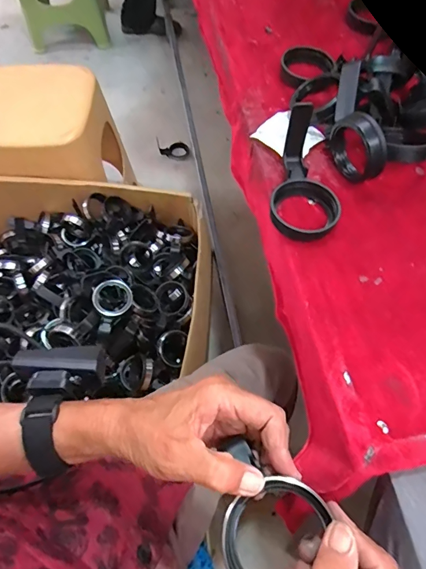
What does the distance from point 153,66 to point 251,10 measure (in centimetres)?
125.4

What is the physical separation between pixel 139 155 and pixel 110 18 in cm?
81.9

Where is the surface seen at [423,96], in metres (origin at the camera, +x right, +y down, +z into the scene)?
(0.256, -0.229, 0.486)

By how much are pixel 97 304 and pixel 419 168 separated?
565mm

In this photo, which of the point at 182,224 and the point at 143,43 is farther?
the point at 143,43

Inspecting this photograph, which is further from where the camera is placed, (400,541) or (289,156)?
(289,156)

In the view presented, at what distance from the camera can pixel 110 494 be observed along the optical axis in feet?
1.24

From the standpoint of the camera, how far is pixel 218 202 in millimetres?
1380

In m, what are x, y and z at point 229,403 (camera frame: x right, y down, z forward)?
(0.011, 0.081, 0.275)

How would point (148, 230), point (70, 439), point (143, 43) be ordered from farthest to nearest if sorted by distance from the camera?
point (143, 43), point (148, 230), point (70, 439)

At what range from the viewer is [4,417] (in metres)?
0.30

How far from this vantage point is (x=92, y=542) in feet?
1.07

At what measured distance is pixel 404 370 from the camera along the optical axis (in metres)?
0.36

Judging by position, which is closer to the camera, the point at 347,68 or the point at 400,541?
the point at 400,541

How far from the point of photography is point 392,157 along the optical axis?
43.7 cm

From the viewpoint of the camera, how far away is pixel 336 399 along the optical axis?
1.127 feet

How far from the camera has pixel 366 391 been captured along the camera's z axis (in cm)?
34.8

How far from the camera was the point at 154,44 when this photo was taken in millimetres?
1733

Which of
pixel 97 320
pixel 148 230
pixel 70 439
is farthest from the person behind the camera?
pixel 148 230

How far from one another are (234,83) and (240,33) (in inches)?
4.08

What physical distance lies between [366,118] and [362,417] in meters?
0.30

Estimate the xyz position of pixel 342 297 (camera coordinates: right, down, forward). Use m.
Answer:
(0.125, 0.012, 0.389)

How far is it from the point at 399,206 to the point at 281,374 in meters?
0.28
